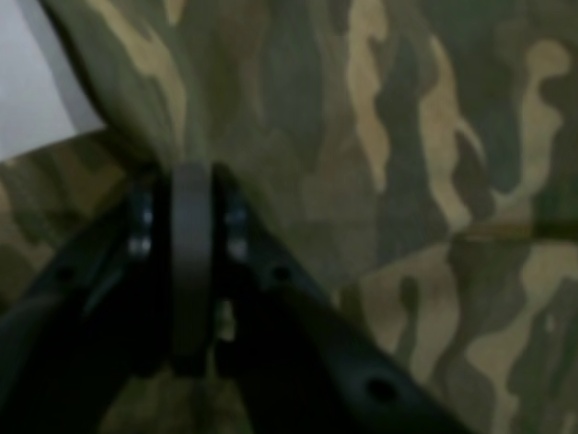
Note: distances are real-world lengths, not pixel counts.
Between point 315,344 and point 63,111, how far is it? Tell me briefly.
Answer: The estimated distance from point 315,344 to point 63,111 is 0.088 m.
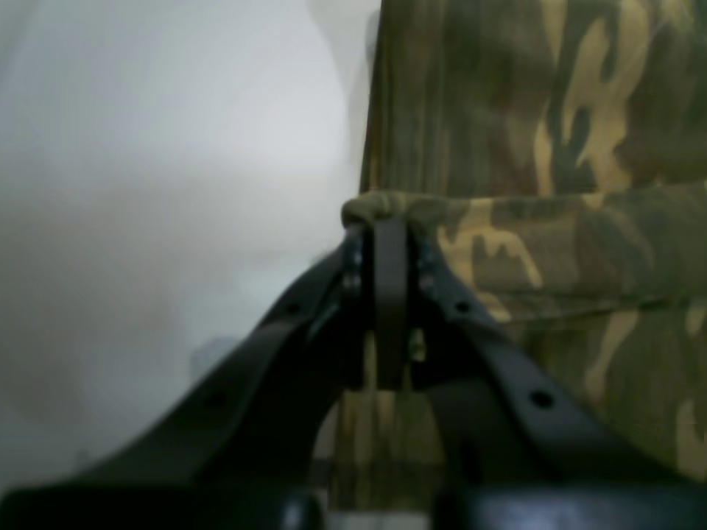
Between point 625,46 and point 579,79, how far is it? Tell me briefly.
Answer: The estimated distance from point 625,46 to point 579,79 is 0.024 m.
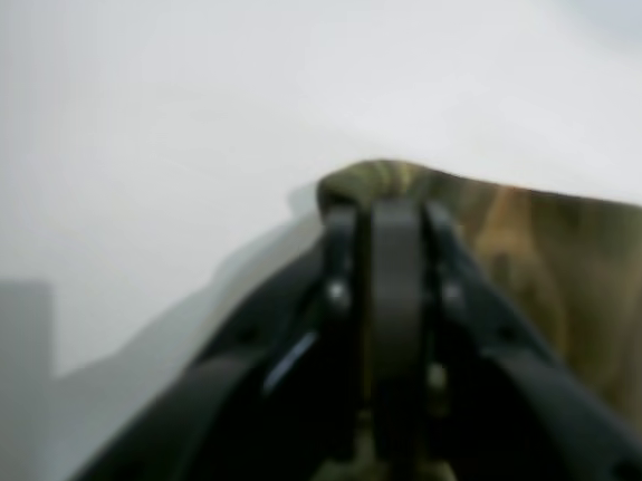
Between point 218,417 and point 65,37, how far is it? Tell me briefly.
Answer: The estimated distance from point 218,417 to point 65,37 is 0.087 m.
